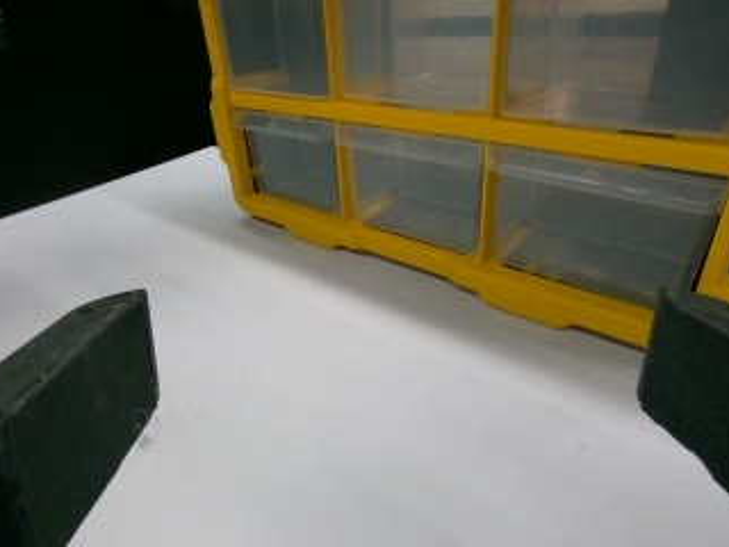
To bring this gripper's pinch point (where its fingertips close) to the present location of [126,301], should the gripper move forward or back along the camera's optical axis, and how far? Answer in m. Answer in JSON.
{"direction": "back", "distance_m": 0.029}

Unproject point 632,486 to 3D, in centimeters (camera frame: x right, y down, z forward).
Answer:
(11.3, 9.0, 21.1)

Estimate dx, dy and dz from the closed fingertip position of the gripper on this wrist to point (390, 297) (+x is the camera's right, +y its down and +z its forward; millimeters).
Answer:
(12, 10, 236)

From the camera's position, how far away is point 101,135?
4.062 ft

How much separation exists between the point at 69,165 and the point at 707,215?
1285mm

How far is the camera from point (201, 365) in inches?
11.71

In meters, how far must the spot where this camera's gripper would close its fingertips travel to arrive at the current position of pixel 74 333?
0.064

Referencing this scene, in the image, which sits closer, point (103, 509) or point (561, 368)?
point (103, 509)

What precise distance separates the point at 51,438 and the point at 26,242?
1.646ft

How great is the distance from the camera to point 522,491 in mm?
213

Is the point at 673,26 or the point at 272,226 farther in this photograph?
the point at 272,226

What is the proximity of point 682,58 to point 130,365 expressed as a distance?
250 mm

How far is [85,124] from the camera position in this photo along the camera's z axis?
1191 millimetres

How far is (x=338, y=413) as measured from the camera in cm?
25.7

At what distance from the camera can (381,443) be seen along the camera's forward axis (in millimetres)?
239

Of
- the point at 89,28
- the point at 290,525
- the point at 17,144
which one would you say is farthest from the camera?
the point at 89,28

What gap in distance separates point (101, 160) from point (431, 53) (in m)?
1.198

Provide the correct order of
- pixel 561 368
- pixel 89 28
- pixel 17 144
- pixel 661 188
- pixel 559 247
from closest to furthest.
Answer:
pixel 661 188
pixel 561 368
pixel 559 247
pixel 17 144
pixel 89 28

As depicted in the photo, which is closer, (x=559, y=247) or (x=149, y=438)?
(x=149, y=438)

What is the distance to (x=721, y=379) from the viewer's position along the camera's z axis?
0.256ft

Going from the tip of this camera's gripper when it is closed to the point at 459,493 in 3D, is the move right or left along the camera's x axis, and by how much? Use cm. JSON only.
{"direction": "right", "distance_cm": 3.5}

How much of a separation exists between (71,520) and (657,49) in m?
0.269

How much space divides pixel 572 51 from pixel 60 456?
10.52 inches

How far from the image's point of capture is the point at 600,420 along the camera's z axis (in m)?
0.242

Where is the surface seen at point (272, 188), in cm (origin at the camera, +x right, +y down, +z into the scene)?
(-8.5, -7.8, 45.3)

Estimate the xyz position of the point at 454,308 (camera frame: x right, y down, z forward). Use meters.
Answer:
(0.059, 0.023, 0.331)

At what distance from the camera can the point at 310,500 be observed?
21.5 cm
